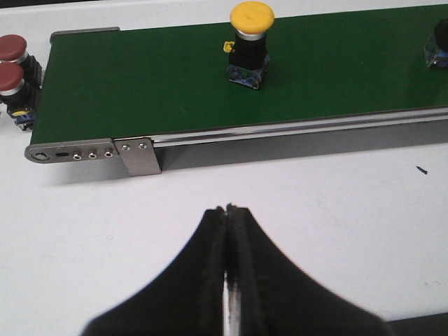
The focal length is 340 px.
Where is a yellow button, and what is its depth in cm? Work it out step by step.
Position in the image: (253, 17)
Opposite edges: (230, 17), (274, 17)
Apparent size = 274 - 230 = 44 px
Actual size ≈ 3.8 cm
Depth = focal length × actual size / apparent size = 340 × 3.8 / 44 = 29.4 cm
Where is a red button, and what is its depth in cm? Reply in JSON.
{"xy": [12, 45], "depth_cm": 37.5}
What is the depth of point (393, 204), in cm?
35.9
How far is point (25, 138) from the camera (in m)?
0.401
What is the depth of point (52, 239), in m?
0.340
